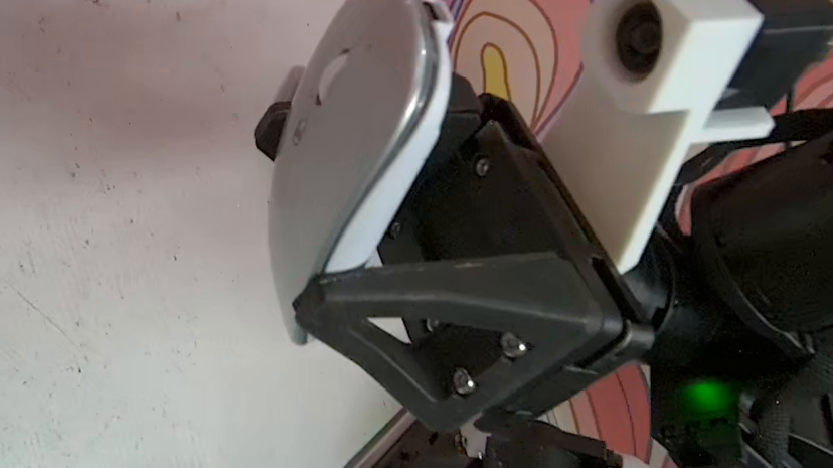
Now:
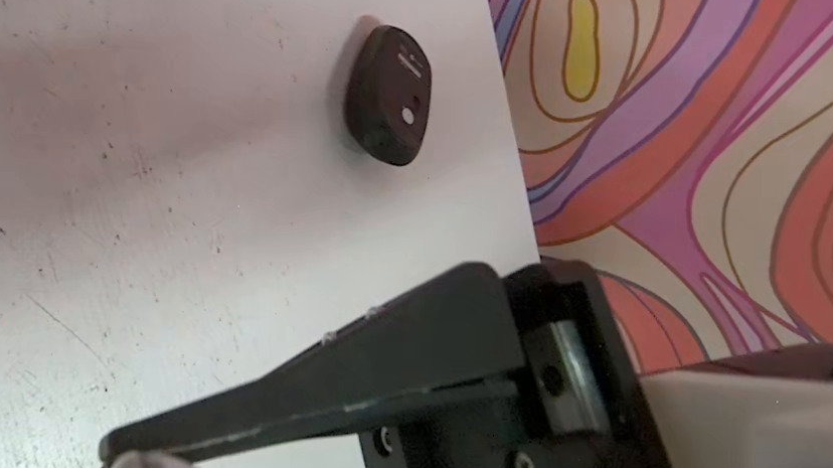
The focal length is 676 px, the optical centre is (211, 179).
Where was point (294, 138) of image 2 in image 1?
[237, 167]
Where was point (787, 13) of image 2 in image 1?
hidden
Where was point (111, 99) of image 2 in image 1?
[77, 128]
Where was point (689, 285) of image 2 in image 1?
hidden
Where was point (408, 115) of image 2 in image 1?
hidden
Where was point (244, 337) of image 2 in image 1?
[202, 334]
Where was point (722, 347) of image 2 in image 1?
hidden
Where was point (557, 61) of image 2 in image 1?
hidden
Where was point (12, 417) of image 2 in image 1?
out of view
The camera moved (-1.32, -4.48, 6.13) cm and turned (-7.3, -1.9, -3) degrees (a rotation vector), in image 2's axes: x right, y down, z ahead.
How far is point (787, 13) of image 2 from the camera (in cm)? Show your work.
In image 1: hidden, so can't triangulate
Depth by eye ≈ 51.8 cm
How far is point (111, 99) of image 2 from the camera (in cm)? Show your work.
In image 1: (77, 128)
Lens distortion: small
Without the rotation = (77, 128) rotated by (7.3, 1.9, 3) degrees = (103, 34)
Shift in y = 34 - 99 = -65 px
Pixels from centre = 34 - 179 = -145 px
Depth = (focal length × move down - pixels from centre × move ahead) / shift = (676 × (-4.48) - (-145) × 6.13) / (-65) = (-3028.48 - (-888.85)) / (-65) = -2139.63 / (-65) = 32.9 cm
